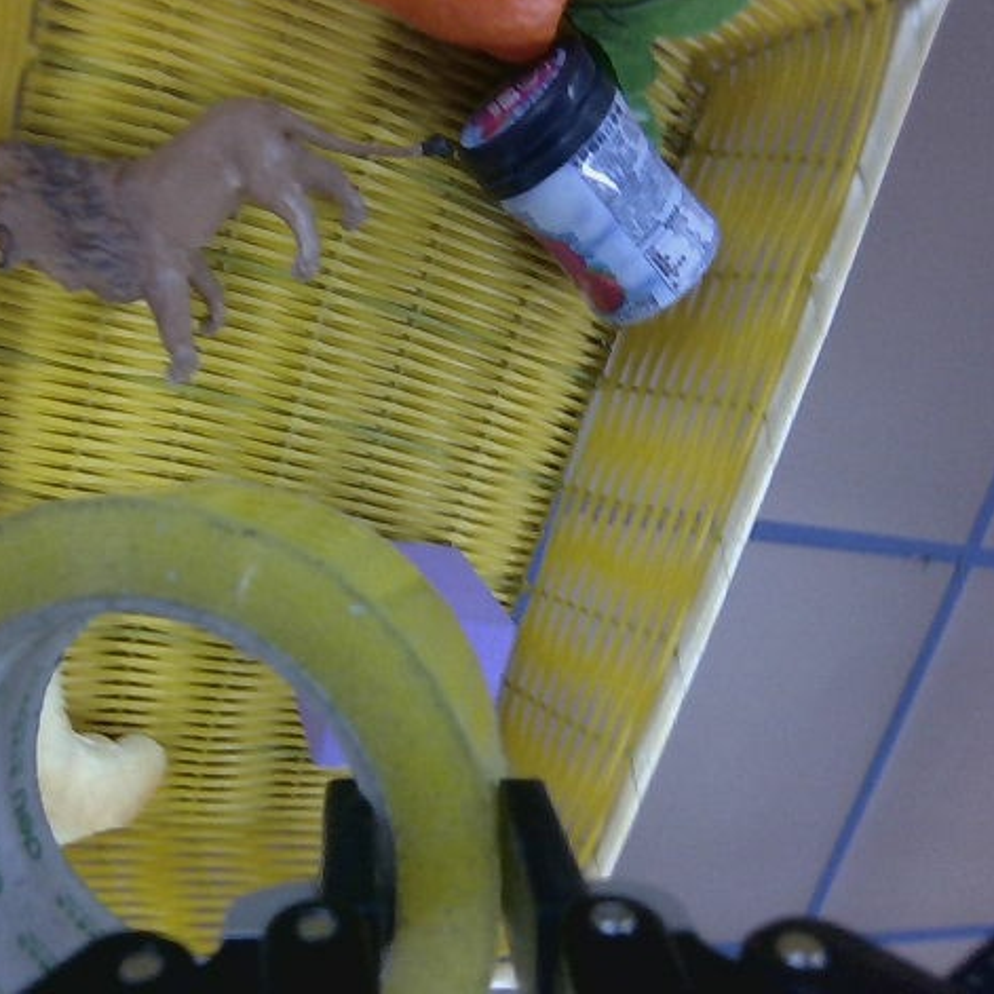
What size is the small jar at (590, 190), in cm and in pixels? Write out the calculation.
True size ≈ 8.8 cm
Endpoints: (510, 84), (672, 300)
Size in pixels = √((672 − 510)² + (300 − 84)²) = 270 px
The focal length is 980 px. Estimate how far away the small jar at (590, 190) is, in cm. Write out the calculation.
Distance = focal length × true size / size in pixels = 980 × 8.8 / 270 = 31.9 cm
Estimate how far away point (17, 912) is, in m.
0.182
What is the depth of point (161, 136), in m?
0.307
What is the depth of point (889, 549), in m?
0.449
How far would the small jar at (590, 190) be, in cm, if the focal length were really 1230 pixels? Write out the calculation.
Distance = focal length × true size / size in pixels = 1230 × 8.8 / 270 = 40.1 cm
